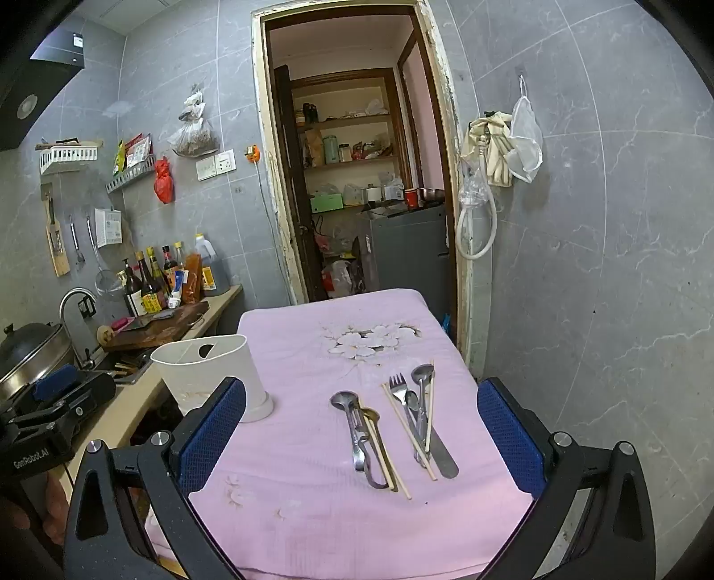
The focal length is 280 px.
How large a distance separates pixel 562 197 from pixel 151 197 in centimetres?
149.0

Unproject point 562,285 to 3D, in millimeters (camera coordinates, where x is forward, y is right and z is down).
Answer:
(633, 586, -44)

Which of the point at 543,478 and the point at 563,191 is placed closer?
the point at 543,478

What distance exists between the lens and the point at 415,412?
1.161ft

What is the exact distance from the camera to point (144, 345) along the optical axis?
614mm

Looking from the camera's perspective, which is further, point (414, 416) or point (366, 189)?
point (366, 189)

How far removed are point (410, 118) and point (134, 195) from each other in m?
1.90

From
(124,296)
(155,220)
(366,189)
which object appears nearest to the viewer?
(124,296)

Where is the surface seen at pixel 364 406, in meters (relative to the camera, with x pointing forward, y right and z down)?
(0.382, 0.009, 0.155)

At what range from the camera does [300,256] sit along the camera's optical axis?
111.3 centimetres

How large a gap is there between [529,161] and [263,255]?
38.53 inches

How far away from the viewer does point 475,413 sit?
33.2cm

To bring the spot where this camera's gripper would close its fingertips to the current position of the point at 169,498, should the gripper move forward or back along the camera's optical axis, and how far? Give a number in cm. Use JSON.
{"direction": "back", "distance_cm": 8.8}

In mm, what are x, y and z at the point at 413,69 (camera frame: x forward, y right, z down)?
(1355, 377, -1592)

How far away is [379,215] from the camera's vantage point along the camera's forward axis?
1399 mm

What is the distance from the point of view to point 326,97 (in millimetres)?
1859

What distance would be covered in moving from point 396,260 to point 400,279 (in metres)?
0.11

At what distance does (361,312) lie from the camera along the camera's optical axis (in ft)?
2.22

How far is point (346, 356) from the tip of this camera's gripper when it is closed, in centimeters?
39.6

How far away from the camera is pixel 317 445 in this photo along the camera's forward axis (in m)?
0.32

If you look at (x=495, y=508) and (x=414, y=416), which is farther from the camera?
(x=414, y=416)

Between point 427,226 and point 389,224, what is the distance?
0.683 ft

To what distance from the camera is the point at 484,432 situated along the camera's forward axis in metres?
0.30

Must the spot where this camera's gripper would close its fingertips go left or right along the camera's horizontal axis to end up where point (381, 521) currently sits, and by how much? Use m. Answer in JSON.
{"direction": "right", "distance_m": 0.021}

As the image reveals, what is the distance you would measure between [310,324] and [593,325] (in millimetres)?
734

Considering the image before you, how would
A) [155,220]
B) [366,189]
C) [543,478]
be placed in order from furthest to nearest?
[366,189] → [155,220] → [543,478]

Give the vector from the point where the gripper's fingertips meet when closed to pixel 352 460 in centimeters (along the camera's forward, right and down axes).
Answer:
(16.4, -0.9, 15.7)
